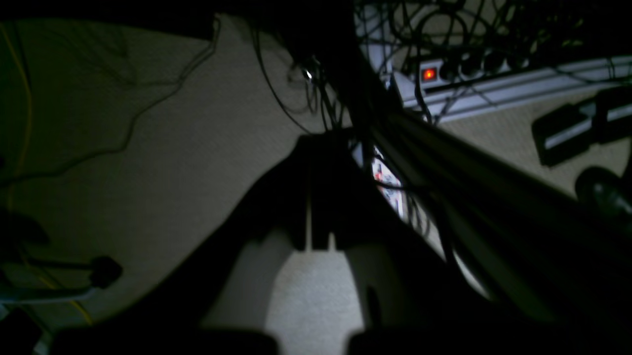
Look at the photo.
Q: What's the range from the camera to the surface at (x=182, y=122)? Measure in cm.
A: Roughly 49 cm from the viewpoint.
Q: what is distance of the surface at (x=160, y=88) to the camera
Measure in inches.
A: The depth is 18 in.
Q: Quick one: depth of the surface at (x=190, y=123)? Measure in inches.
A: The depth is 19 in.
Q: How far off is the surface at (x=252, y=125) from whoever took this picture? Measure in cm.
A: Roughly 50 cm.
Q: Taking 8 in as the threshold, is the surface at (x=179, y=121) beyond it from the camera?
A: Yep
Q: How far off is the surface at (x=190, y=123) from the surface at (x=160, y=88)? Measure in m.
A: Somewhere around 0.07 m.
